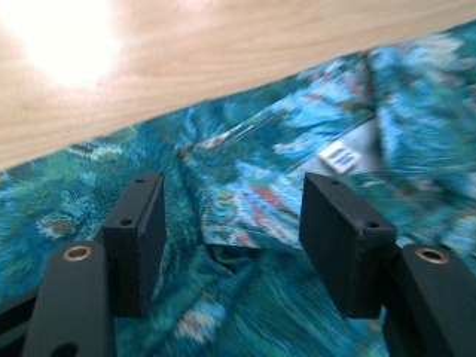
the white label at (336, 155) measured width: 0.016 metres
